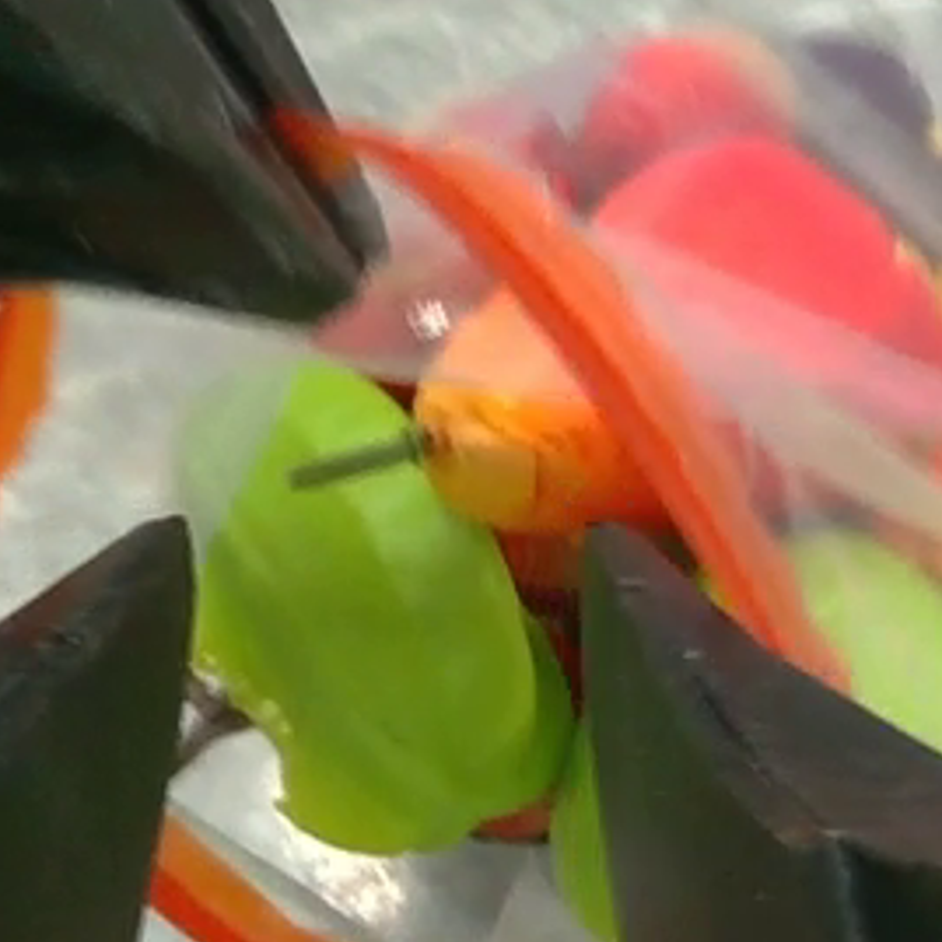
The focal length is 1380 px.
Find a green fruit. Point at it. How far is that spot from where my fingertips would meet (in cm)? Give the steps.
Where the fingertips would meet: at (379, 559), depth ≈ 14.9 cm
Green fruit: at (358, 625), depth ≈ 19.6 cm
Ahead = object depth - fingertip depth = 19.6 - 14.9 = 4.7 cm
Right of the fingertips ≈ -0.5 cm
Down from the fingertips ≈ 1.5 cm
Distance = √(ahead² + right² + down²) = √(4.7² + (-0.5)² + 1.5²) = 5.0 cm
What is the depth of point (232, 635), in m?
0.20
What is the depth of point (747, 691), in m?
0.10
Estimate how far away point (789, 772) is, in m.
0.08
